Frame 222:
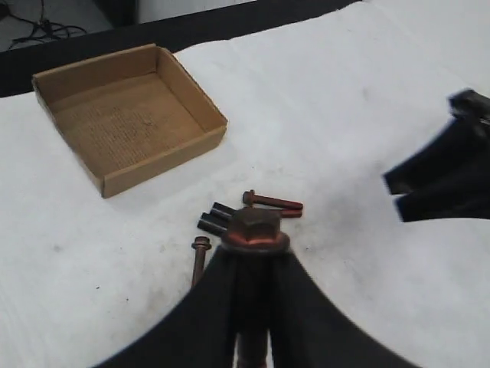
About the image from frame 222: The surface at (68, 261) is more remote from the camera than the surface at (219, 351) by 28 centimetres.
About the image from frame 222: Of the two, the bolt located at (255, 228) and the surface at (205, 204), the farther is the surface at (205, 204).
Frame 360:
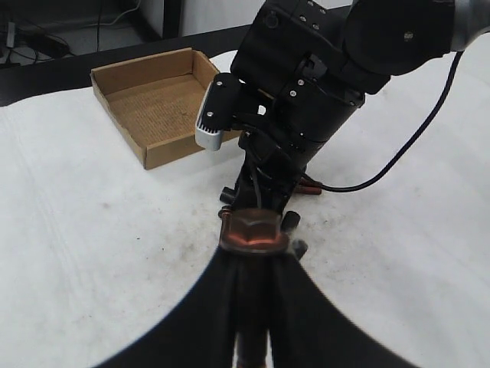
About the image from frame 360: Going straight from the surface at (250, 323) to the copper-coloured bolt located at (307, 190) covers 38 centimetres.
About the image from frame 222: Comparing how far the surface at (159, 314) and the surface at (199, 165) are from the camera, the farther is the surface at (199, 165).
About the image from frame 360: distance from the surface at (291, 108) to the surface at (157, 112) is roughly 27 centimetres
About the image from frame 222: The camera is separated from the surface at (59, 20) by 154 centimetres.
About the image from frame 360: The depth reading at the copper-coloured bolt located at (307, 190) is 48 centimetres.
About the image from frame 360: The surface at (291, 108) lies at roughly 31 centimetres from the camera.
